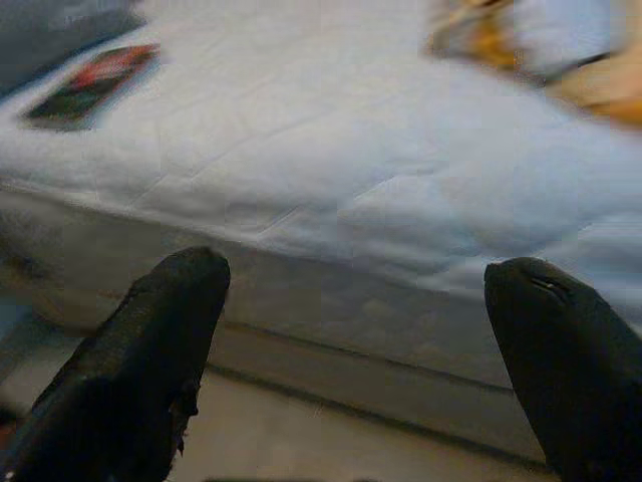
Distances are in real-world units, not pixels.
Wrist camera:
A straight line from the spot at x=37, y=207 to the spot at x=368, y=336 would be 553 mm long.
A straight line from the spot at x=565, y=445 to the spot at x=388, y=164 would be 368 mm long.
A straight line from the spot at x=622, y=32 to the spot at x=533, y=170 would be 172 mm long.
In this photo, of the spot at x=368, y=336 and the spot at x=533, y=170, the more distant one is the spot at x=368, y=336.
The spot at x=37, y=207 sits 643 mm from the camera.
